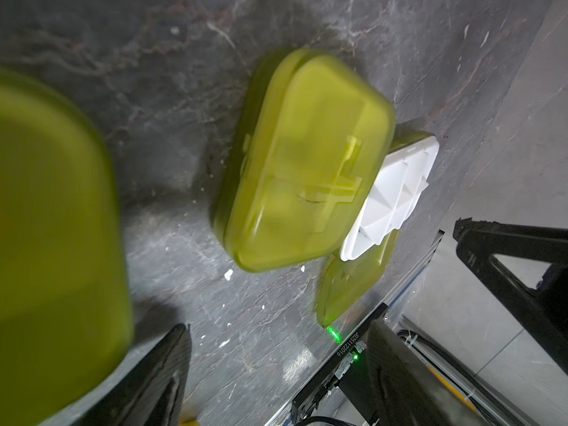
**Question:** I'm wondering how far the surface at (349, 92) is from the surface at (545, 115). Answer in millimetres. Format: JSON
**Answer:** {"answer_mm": 440}

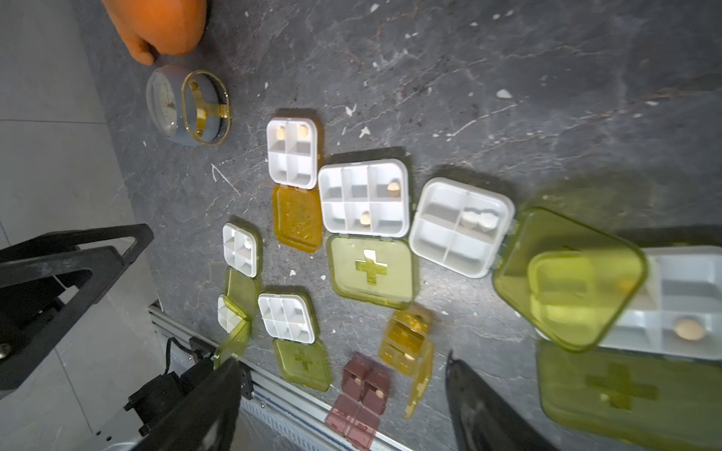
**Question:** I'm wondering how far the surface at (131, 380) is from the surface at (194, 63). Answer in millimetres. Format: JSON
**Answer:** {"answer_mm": 768}

